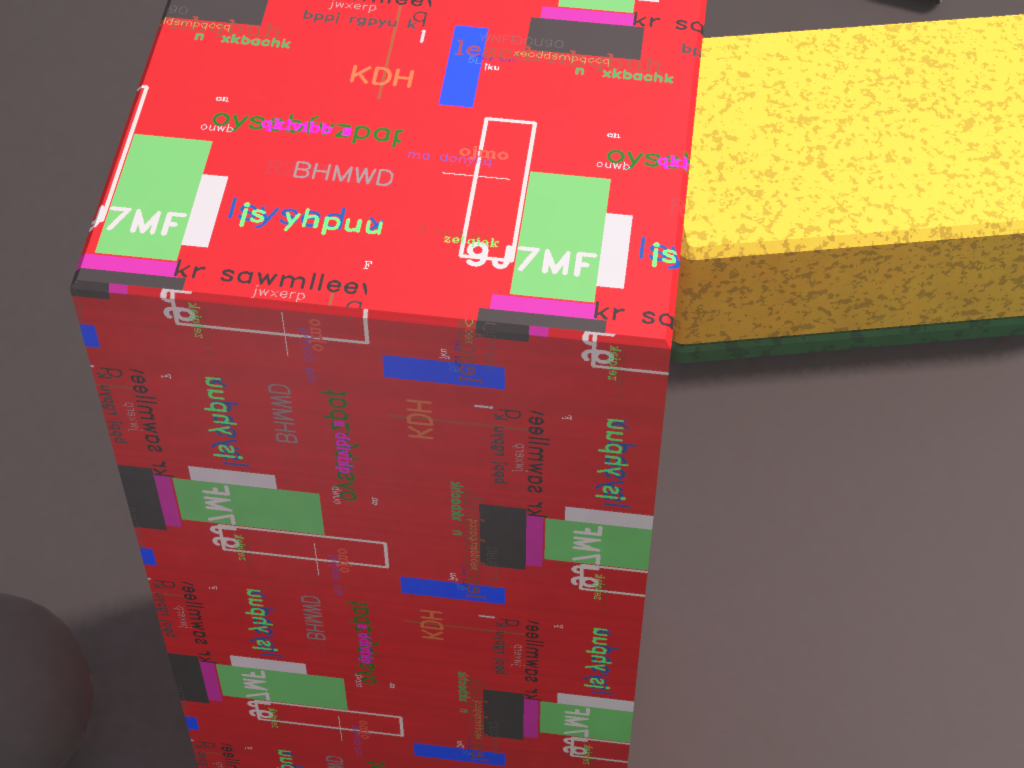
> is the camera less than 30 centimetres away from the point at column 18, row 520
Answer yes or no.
No.
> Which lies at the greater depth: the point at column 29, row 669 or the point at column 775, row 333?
The point at column 775, row 333.
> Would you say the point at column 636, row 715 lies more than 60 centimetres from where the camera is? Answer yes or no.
No.
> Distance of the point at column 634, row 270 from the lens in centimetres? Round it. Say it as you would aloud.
Twenty-five centimetres.
